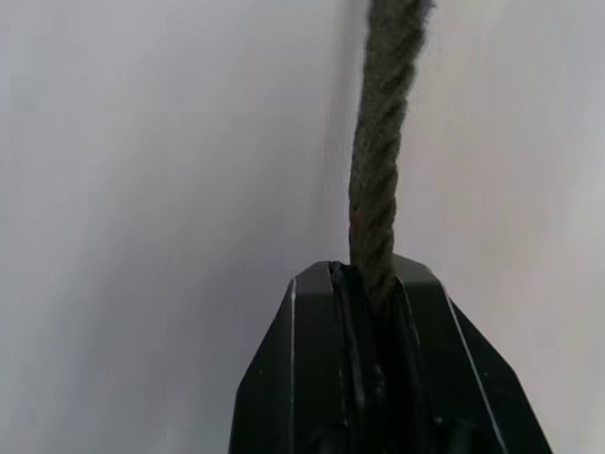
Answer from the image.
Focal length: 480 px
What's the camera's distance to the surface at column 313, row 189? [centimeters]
11.0 cm
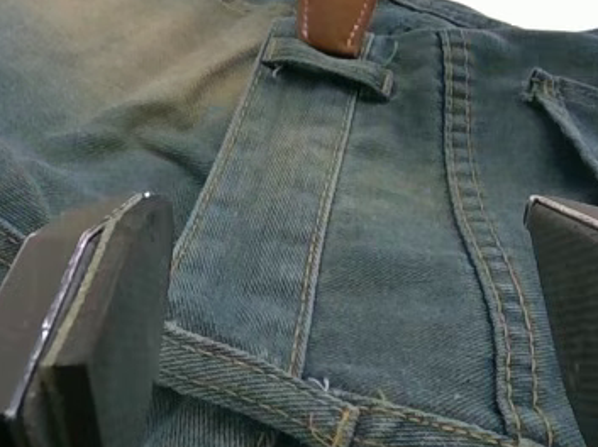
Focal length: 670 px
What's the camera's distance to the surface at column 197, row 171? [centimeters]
22.7 cm
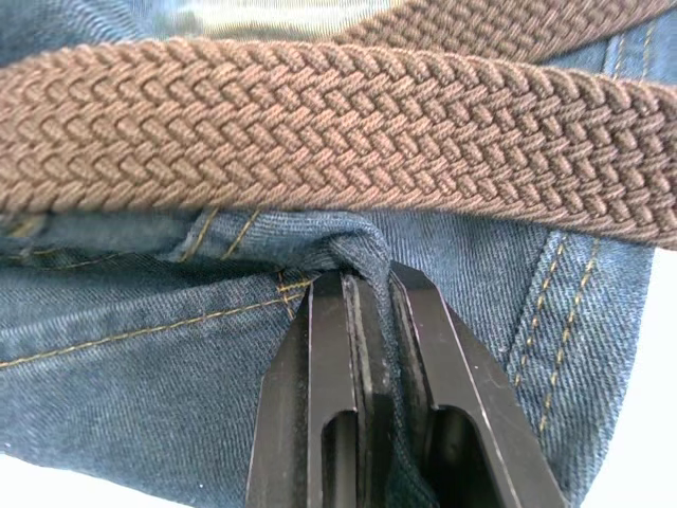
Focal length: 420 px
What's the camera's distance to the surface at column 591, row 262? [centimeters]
8.9 cm
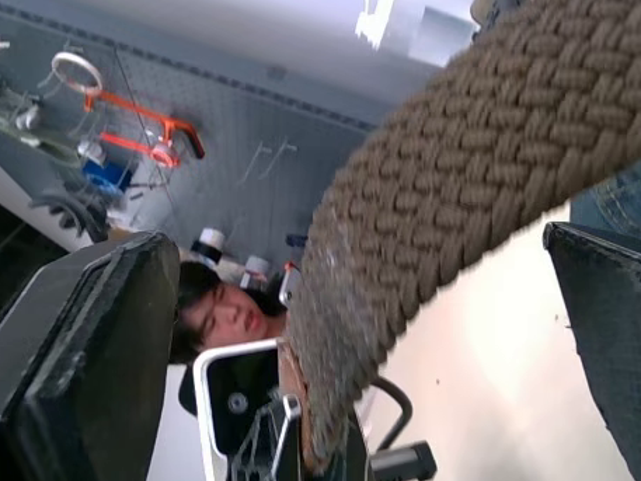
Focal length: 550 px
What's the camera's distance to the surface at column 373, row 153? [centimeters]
7.6 cm
